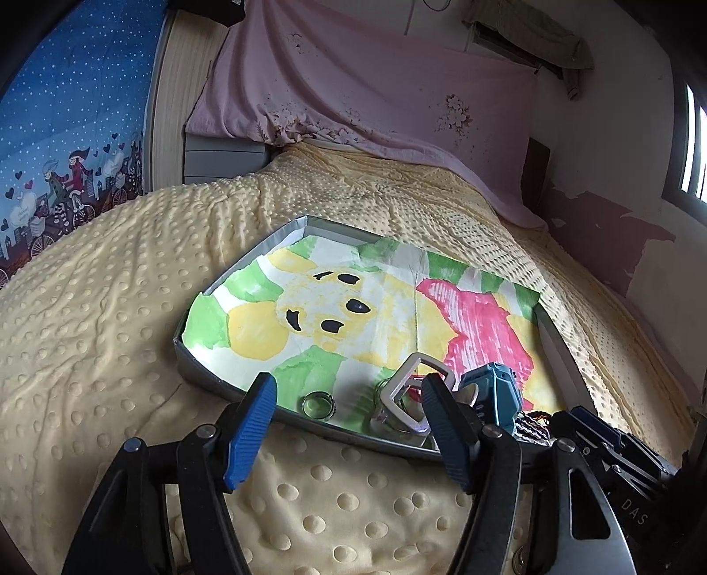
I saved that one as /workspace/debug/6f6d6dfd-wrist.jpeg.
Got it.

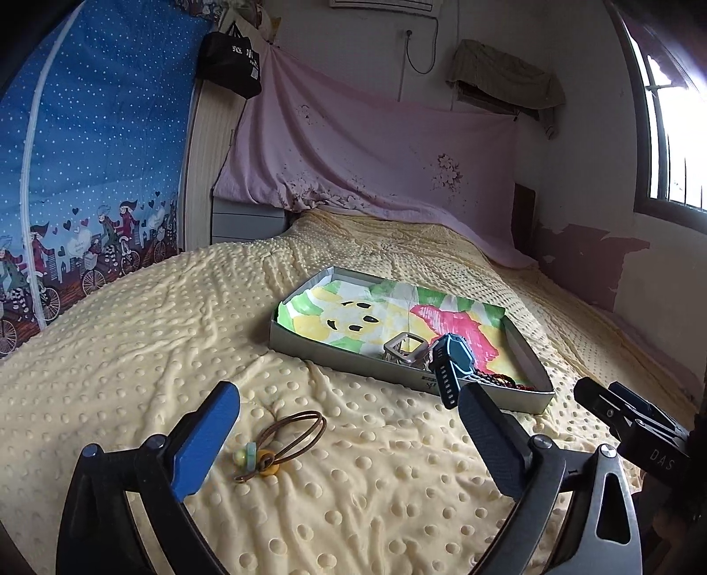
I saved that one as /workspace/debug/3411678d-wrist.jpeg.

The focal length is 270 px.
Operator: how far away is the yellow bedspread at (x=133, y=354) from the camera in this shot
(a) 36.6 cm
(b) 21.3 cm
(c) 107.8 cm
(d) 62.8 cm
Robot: b
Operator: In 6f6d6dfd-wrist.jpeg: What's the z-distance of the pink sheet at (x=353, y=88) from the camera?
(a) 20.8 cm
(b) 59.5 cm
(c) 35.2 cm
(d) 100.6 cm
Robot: d
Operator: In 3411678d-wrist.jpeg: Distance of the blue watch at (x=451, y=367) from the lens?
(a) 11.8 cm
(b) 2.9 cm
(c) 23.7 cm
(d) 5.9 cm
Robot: c
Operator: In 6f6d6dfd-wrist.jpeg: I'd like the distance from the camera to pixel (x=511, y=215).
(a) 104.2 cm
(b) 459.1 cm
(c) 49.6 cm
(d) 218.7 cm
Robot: a
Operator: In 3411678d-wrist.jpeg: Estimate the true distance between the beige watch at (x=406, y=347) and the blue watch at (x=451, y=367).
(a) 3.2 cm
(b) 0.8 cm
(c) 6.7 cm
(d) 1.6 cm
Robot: c
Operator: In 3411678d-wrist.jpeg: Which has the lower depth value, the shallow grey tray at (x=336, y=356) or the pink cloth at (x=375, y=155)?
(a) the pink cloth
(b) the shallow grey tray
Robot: b
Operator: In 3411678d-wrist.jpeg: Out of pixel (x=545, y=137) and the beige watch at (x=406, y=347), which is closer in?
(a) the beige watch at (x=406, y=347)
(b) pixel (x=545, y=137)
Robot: a
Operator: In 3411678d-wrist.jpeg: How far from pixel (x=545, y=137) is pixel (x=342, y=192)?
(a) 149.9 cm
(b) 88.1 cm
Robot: a
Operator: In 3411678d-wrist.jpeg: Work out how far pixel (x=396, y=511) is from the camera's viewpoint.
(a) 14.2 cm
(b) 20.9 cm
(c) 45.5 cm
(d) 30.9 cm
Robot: a
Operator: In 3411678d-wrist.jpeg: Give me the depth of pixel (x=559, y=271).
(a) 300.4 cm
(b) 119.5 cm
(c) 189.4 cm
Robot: b
